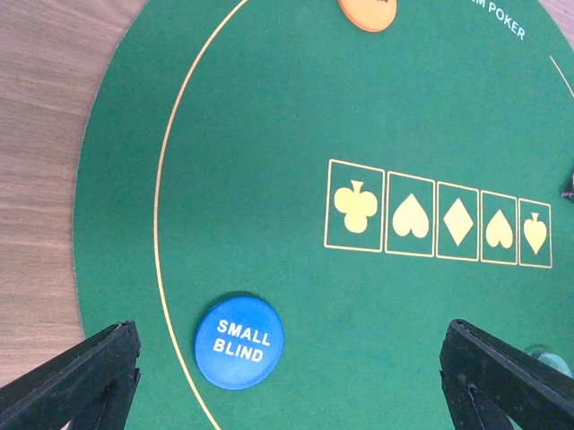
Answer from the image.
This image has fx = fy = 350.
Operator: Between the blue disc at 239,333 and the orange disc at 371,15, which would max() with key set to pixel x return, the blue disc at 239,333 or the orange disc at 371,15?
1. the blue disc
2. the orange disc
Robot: 2. the orange disc
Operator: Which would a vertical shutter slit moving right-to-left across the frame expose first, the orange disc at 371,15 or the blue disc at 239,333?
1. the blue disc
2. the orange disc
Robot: 2. the orange disc
